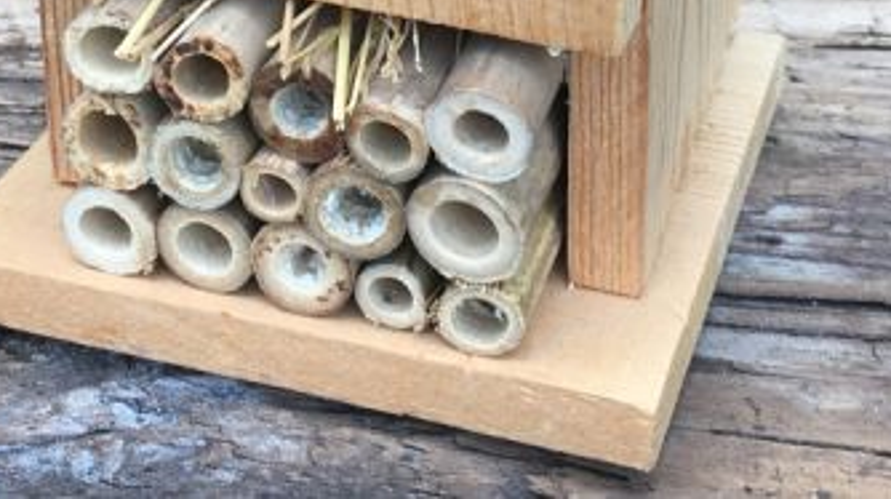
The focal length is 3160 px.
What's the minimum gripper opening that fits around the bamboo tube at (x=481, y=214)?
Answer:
21 millimeters.
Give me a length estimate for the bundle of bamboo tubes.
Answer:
84 millimeters.
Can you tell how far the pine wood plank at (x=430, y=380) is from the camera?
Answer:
538 millimeters.
